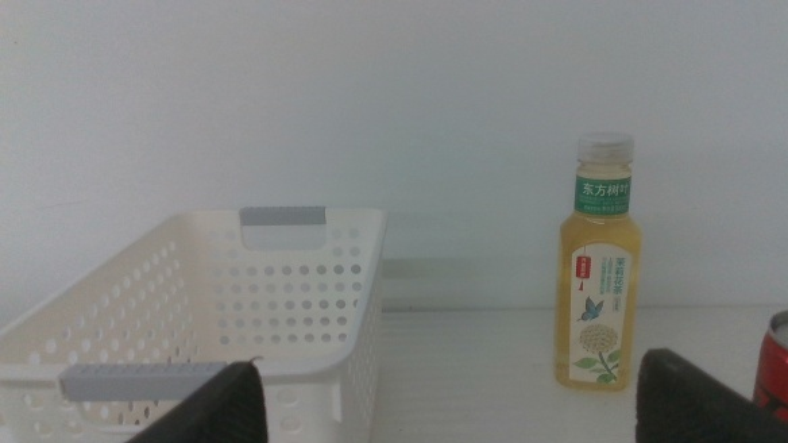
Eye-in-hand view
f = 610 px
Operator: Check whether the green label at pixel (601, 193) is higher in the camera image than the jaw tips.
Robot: Yes.
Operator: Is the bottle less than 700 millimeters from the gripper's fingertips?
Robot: Yes.
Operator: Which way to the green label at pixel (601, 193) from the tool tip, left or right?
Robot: Right.
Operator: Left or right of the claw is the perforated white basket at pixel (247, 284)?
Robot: Left.
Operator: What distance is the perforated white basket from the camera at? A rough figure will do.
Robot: Around 528 millimeters.
